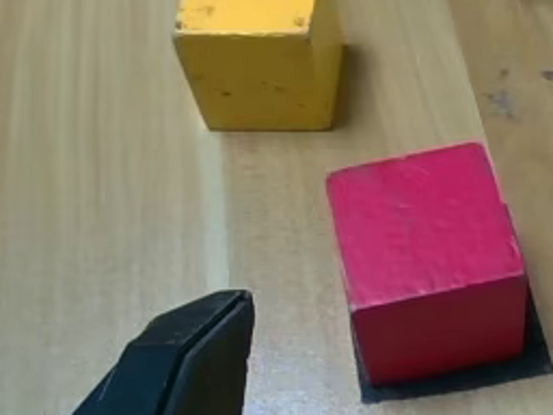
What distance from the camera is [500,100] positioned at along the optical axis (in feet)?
0.87

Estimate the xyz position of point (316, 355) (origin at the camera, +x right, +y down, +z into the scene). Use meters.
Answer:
(0.011, 0.039, 0.220)

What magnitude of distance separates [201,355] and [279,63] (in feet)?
0.53

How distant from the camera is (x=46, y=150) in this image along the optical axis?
0.28 meters

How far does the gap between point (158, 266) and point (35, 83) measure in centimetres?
9.5

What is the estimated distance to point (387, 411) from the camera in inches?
8.10

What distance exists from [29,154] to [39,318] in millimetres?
64

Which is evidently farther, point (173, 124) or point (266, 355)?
point (173, 124)

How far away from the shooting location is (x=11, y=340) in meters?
0.24

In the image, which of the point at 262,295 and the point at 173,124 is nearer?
the point at 262,295

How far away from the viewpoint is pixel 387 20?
0.30 metres

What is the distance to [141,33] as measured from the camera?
31.2 centimetres

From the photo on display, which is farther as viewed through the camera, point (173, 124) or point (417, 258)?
point (173, 124)

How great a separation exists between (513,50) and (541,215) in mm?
69

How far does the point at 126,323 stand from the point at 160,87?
91mm

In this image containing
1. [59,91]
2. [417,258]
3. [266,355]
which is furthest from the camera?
[59,91]

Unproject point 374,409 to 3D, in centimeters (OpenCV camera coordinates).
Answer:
(2.4, 5.0, 20.7)

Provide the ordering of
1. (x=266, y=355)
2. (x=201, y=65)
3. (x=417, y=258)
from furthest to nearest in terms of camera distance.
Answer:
(x=201, y=65) > (x=266, y=355) > (x=417, y=258)

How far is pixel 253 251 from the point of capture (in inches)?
9.64

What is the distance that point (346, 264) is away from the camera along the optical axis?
190mm

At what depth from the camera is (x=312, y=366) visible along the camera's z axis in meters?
0.22

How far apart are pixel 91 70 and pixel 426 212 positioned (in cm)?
15.3

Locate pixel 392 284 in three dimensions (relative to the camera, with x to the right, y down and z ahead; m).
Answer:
(0.025, 0.017, 0.185)
